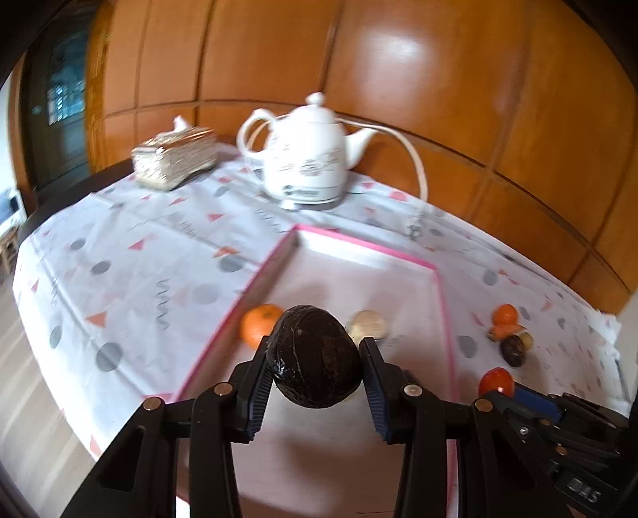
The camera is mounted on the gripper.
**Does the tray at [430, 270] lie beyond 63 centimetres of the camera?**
no

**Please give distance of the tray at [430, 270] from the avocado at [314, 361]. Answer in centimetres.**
The Euclidean distance from the tray at [430, 270] to the avocado at [314, 361] measures 23.7 centimetres.

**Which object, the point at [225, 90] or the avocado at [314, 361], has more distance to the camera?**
Between the point at [225, 90] and the avocado at [314, 361], the greater distance from the camera belongs to the point at [225, 90].

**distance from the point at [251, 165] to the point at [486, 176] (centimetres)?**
The segment joining the point at [251, 165] and the point at [486, 176] has a length of 49.8 centimetres.

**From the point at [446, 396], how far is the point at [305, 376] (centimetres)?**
Between the point at [446, 396] and the point at [305, 376], the distance is 15.8 centimetres.

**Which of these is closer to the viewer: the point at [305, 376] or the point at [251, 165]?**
Comparing the point at [305, 376] with the point at [251, 165], the nearer to the camera is the point at [305, 376].

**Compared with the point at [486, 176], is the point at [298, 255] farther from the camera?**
no

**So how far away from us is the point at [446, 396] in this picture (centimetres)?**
Looking through the camera, the point at [446, 396] is about 17.4 centimetres away.

